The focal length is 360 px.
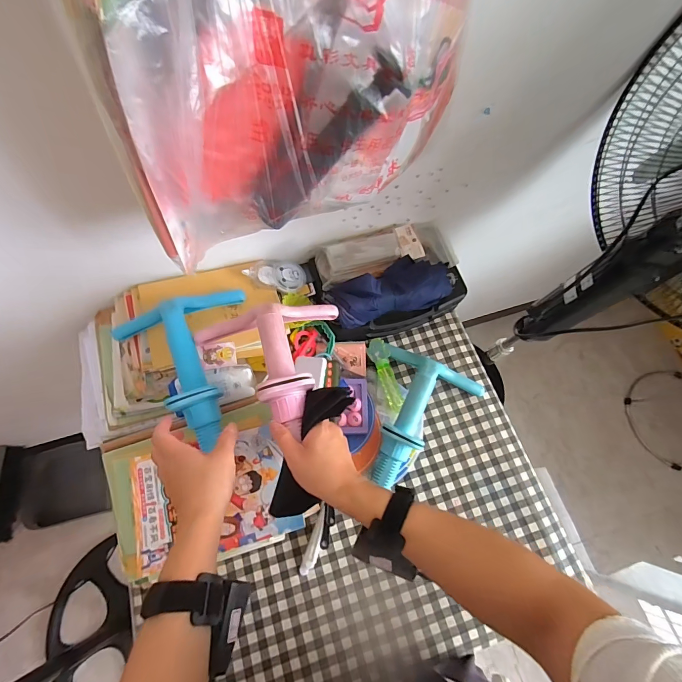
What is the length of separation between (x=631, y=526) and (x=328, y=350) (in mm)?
1269

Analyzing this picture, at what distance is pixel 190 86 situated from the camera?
251 mm

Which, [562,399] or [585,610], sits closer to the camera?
[585,610]

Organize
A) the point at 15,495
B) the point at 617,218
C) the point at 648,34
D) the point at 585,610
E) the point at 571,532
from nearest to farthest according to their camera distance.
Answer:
1. the point at 585,610
2. the point at 648,34
3. the point at 617,218
4. the point at 15,495
5. the point at 571,532

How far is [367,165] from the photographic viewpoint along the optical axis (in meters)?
0.381

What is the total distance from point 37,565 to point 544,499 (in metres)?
1.455

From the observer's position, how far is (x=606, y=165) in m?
0.577

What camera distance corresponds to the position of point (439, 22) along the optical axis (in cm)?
32.5

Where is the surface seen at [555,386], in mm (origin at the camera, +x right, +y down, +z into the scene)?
(819, 173, 1363)

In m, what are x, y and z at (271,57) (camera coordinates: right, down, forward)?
(-0.055, -0.224, 0.281)

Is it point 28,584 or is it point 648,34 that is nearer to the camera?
point 648,34

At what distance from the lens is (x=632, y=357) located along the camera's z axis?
4.803 feet

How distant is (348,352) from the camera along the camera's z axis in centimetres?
64.1

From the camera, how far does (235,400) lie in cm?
54.9

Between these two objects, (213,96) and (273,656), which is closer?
(213,96)

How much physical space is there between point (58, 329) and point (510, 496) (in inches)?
53.60

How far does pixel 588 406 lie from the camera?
52.33 inches

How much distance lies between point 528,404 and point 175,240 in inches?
51.97

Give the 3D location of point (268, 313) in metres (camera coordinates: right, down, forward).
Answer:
(-0.095, -0.036, 0.463)

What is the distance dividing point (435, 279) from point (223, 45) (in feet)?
1.419

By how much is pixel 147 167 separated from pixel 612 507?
1547 mm

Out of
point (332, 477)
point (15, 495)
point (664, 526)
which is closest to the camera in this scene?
point (332, 477)

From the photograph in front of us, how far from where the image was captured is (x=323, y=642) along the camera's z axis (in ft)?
1.665
